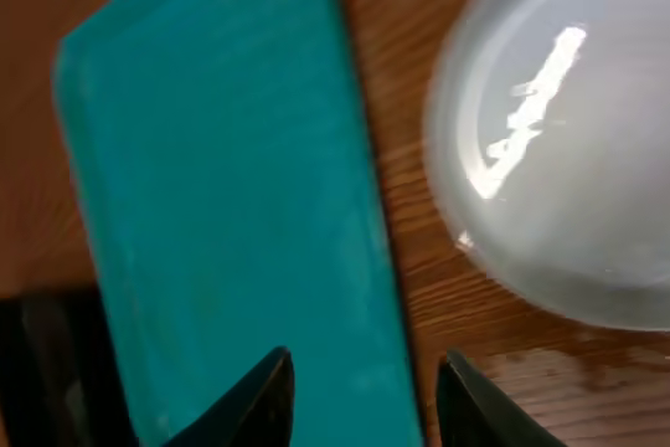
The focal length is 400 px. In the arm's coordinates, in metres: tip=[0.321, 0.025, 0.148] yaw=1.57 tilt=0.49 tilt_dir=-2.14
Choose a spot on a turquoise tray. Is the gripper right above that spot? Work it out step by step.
Turquoise tray: pixel (209, 87)
Where the gripper would land: (471, 246)
Gap right in the picture ≈ -0.206 m
Gap up in the picture ≈ 0.099 m
Picture right, in the arm's axes = (cos(yaw), sin(yaw)) = (cos(1.57), sin(1.57)) = (0.001, 1.000)
Picture up, in the arm's axes = (-sin(yaw), cos(yaw)) = (-1.000, 0.001)
Move = gap right * picture right + gap up * picture up = -0.206 * (0.001, 1.000) + 0.099 * (-1.000, 0.001) = (-0.099, -0.206) m
Goal = tip + move = (0.321, 0.025) + (-0.099, -0.206) = (0.222, -0.181) m
Length of the move = sqrt((-0.099)^2 + (-0.206)^2) = 0.229 m
Lined up (within 0.02 m)? 0.229 >= 0.02, so no
